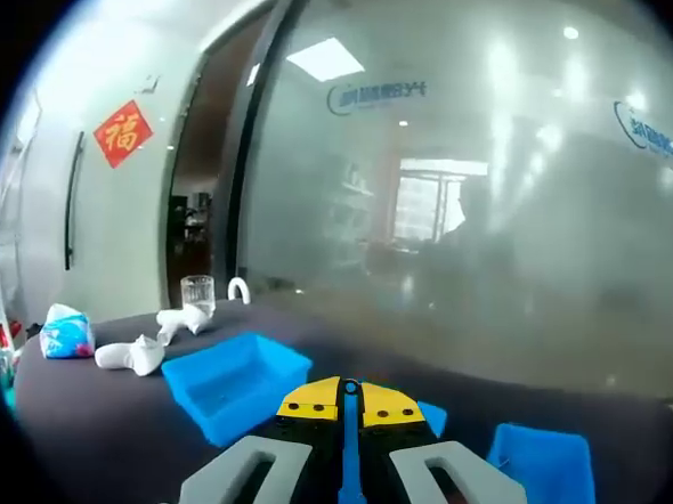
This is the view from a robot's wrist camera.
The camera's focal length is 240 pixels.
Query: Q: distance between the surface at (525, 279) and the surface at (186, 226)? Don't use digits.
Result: one hundred fifty-nine centimetres
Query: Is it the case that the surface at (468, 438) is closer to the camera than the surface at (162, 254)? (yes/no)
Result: yes
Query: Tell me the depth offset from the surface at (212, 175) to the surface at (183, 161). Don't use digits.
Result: eighteen centimetres
